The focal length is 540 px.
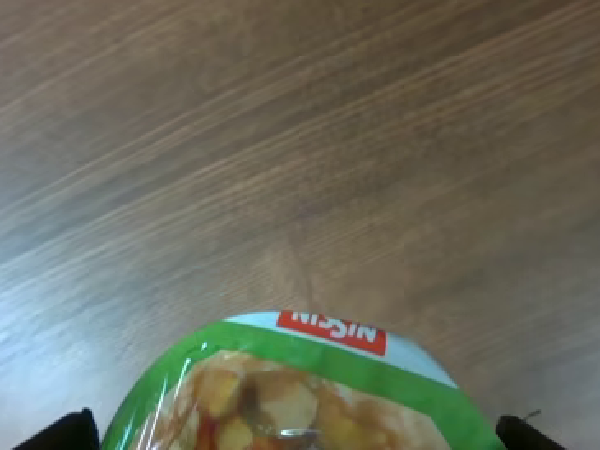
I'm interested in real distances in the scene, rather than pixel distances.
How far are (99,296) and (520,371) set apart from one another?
0.20 metres

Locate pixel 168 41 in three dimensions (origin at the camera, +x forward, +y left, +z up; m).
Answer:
(0.247, 0.060, 0.084)

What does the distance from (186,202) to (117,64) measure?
7.2cm

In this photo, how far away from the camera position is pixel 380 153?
24.1 centimetres

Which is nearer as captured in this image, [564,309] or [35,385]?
[564,309]

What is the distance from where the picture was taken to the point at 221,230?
0.25 meters

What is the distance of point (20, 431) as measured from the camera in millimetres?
263

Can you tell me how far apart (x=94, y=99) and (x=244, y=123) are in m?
0.07

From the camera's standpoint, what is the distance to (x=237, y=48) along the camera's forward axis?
0.802 ft

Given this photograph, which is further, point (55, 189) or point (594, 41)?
point (55, 189)

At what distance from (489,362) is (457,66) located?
0.437 ft

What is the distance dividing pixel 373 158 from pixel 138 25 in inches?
4.90

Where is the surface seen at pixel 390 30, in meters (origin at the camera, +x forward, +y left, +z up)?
(0.238, -0.040, 0.086)

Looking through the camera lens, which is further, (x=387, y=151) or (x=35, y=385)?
(x=35, y=385)

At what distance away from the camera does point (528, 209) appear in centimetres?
23.7

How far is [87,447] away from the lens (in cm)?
8.8

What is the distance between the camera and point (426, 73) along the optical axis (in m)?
0.24

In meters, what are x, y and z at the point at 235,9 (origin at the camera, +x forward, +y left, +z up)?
(0.244, 0.029, 0.097)

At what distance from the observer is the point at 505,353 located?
240 mm

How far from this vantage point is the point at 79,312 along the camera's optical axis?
25.7cm

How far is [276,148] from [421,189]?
0.07m
